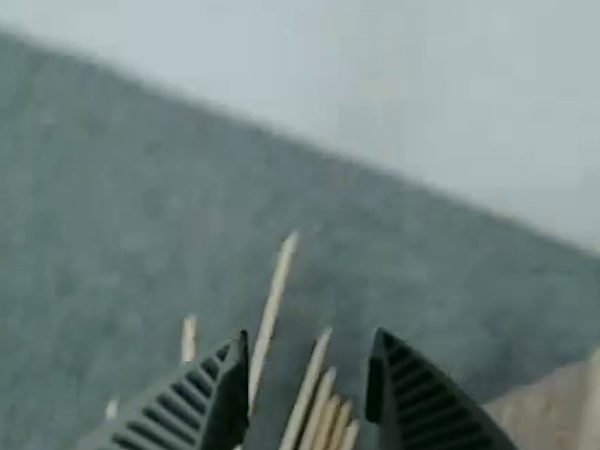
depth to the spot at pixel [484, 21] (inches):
14.1
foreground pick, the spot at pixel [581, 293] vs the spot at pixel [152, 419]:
spot at pixel [152, 419]
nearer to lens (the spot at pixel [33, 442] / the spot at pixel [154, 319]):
spot at pixel [33, 442]
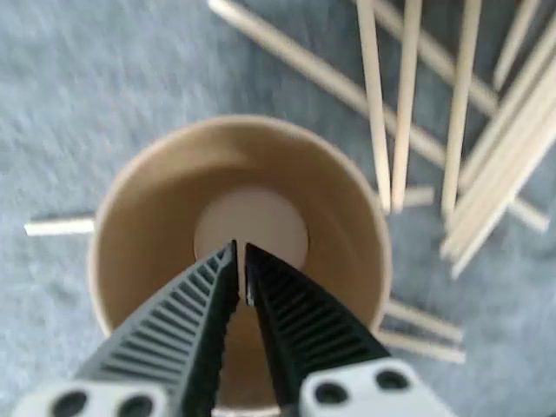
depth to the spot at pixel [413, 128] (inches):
6.8
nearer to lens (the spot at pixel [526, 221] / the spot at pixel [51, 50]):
spot at pixel [51, 50]
